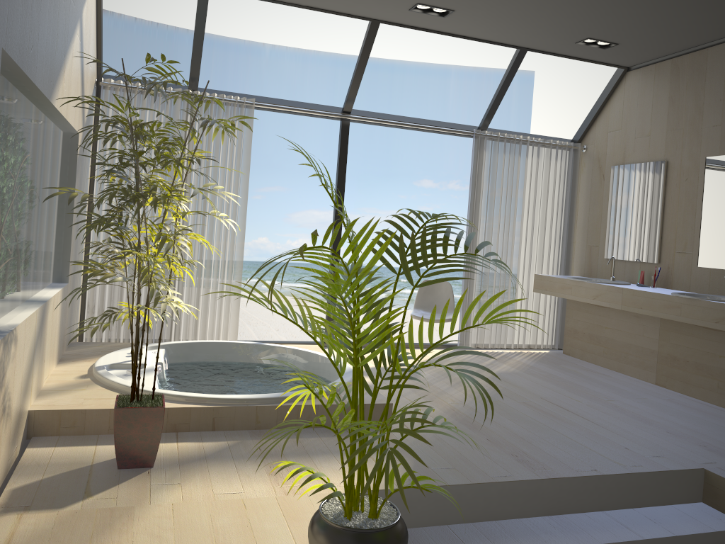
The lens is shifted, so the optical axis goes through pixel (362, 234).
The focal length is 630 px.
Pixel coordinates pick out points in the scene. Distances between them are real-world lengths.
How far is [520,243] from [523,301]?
0.58 metres

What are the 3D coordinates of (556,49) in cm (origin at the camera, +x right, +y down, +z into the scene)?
(167, -160, 541)

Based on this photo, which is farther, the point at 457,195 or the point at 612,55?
the point at 457,195

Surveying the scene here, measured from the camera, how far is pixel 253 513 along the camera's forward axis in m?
2.31

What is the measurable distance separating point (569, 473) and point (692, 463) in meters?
0.77

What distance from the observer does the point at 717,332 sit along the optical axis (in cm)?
456

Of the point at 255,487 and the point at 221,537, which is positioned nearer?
the point at 221,537

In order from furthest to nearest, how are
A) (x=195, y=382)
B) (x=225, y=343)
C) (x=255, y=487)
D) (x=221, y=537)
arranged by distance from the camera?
1. (x=225, y=343)
2. (x=195, y=382)
3. (x=255, y=487)
4. (x=221, y=537)

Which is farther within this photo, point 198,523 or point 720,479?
point 720,479

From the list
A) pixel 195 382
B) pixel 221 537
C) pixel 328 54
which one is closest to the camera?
pixel 221 537

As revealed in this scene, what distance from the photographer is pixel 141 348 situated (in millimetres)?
2706

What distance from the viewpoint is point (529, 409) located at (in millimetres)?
4053

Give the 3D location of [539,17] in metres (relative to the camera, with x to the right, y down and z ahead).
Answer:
(1.32, -1.62, 4.68)

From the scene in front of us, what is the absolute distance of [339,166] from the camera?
5624 millimetres

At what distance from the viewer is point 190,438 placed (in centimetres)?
305

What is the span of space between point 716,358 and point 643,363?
0.72 metres

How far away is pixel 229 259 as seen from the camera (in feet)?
17.3

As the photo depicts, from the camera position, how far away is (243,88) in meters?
15.5

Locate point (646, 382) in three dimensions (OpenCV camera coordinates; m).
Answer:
(2.33, 1.22, 5.16)

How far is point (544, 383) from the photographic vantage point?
4826 mm

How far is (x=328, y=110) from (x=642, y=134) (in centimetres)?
280

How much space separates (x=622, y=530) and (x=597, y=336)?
3.17m

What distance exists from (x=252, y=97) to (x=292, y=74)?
427 inches
